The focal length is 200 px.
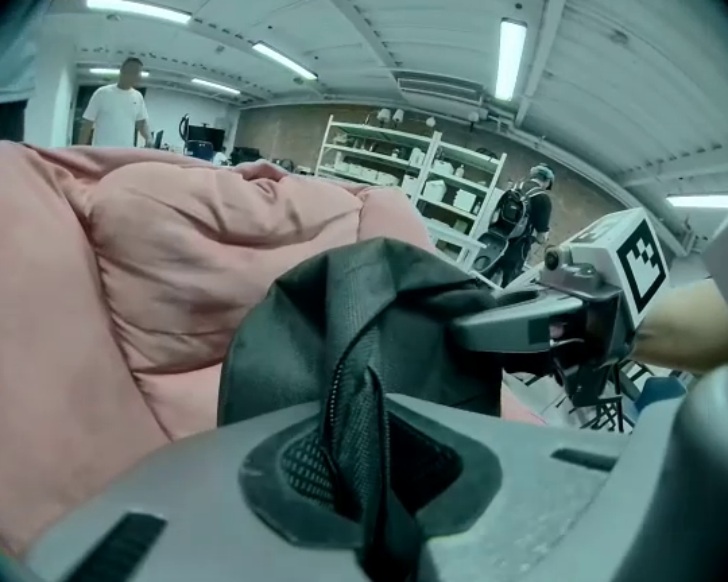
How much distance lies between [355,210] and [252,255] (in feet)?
0.681

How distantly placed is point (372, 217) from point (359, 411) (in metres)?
0.355

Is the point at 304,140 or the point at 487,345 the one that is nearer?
the point at 487,345

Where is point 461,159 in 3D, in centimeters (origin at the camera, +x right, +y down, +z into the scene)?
(146.6, -199.6, 260.0)

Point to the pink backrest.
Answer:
(134, 264)

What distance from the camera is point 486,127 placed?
94.78 inches

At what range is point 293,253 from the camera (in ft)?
0.811

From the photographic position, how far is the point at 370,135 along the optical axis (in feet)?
10.030

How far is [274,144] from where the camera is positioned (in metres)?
3.904

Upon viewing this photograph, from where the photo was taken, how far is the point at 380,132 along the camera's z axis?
286.6 centimetres

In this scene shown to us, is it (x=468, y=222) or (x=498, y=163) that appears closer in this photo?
(x=498, y=163)

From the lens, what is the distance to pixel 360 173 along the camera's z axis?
10.726 feet

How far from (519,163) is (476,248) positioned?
2.612 m

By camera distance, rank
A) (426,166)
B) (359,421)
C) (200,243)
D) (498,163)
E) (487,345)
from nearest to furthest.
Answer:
(359,421) < (487,345) < (200,243) < (498,163) < (426,166)

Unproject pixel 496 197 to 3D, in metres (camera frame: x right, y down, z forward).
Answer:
(1.893, -1.355, 2.469)

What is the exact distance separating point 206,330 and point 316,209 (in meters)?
0.204

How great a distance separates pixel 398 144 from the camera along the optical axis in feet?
9.688

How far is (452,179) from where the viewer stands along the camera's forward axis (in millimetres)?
2696
